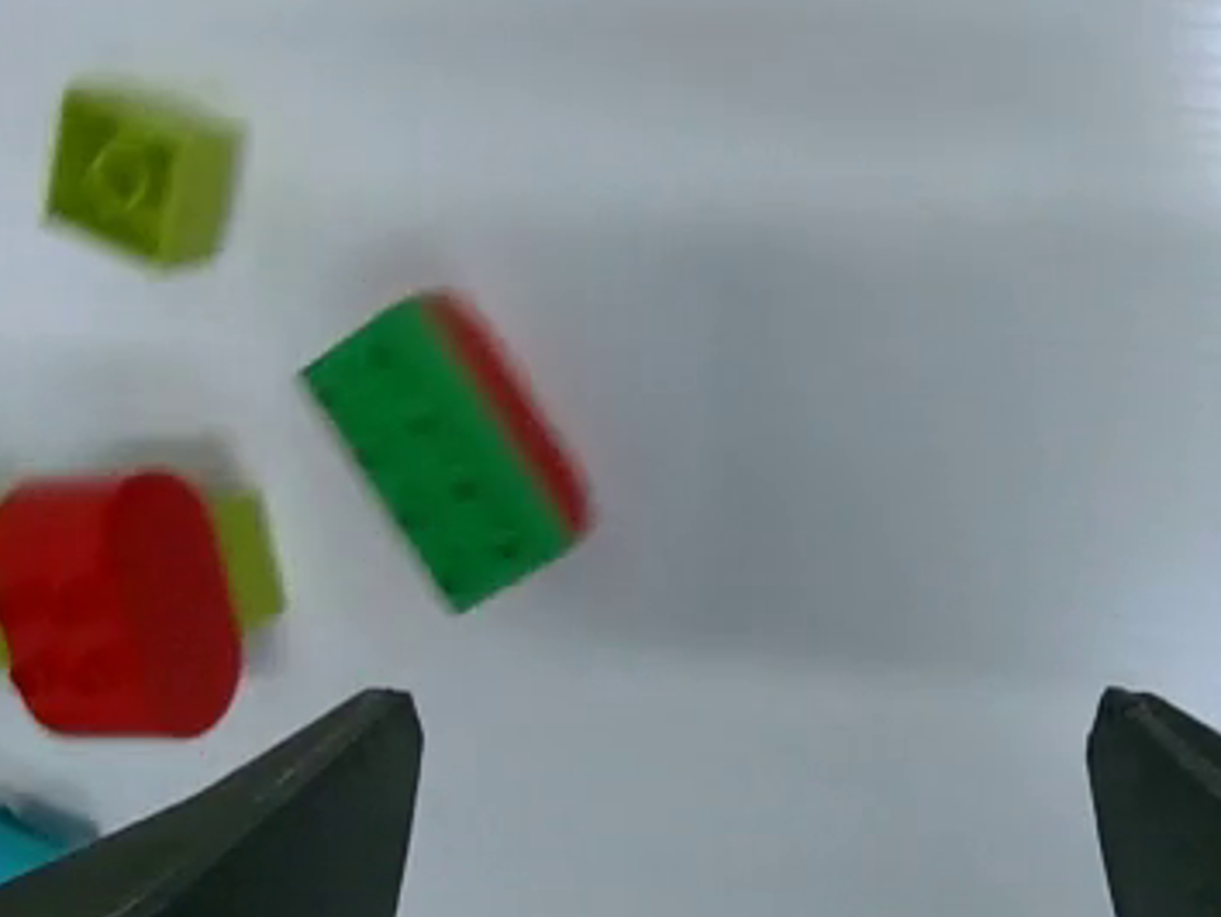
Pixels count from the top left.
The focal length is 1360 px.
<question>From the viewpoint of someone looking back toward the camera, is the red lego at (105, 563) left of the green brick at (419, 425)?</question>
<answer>no</answer>
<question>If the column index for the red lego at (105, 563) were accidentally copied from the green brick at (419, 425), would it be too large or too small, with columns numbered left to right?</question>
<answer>too large</answer>
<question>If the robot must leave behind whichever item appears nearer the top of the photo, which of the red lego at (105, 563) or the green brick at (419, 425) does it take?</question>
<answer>the red lego</answer>
